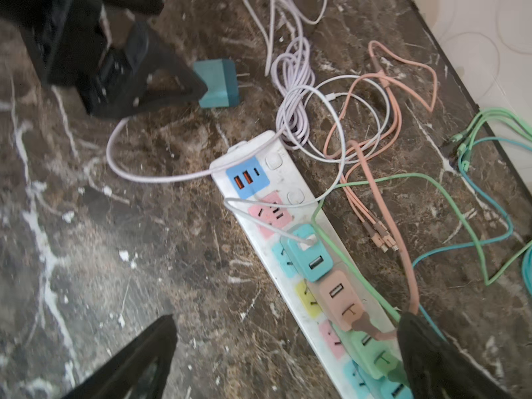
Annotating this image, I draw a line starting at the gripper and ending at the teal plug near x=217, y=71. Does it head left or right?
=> left
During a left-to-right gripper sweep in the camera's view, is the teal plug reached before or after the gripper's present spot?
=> before
